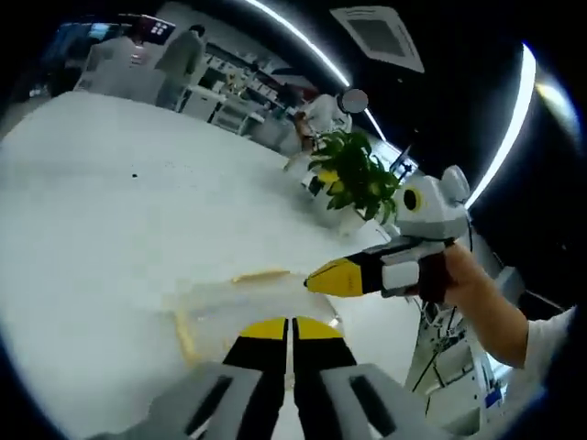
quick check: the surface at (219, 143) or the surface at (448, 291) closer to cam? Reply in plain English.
From the camera's viewpoint, the closer of the surface at (219, 143) and the surface at (448, 291) is the surface at (448, 291).
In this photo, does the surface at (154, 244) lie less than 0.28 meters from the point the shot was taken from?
yes
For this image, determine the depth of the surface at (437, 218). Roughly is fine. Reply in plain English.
The estimated depth of the surface at (437, 218) from the camera is 0.14 meters.
